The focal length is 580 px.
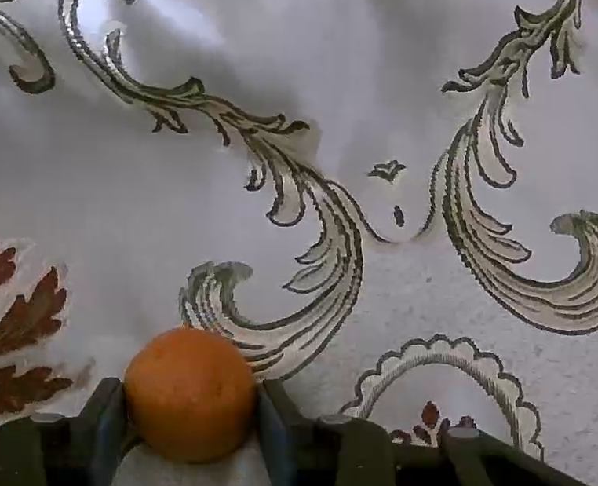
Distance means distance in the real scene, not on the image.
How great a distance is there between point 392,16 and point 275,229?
87mm

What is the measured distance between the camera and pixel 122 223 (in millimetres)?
206

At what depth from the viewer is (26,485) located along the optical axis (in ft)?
0.221

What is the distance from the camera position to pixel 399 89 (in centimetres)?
20.7

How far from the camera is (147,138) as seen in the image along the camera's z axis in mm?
212

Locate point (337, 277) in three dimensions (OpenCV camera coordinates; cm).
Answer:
(1.3, 1.1, 18.9)

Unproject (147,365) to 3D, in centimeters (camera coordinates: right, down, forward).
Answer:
(-3.6, 2.9, 13.5)

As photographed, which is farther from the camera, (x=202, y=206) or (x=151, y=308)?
(x=202, y=206)

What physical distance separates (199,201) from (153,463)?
9.8 centimetres

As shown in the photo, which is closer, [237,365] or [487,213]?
[237,365]

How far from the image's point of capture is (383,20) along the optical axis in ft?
0.648

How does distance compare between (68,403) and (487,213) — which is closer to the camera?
(68,403)

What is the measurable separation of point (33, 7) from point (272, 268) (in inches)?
4.78

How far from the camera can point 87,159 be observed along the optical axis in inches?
8.32

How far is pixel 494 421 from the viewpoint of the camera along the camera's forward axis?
149mm

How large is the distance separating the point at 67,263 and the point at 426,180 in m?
0.132

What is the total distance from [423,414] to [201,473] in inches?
2.41

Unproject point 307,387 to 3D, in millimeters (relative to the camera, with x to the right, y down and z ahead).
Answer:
(3, 41, 164)

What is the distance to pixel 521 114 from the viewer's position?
0.674 ft

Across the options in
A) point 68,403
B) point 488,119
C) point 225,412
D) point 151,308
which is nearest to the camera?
point 225,412

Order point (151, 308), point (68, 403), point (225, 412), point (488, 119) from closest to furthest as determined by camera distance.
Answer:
1. point (225, 412)
2. point (68, 403)
3. point (151, 308)
4. point (488, 119)

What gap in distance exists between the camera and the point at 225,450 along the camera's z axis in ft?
0.447
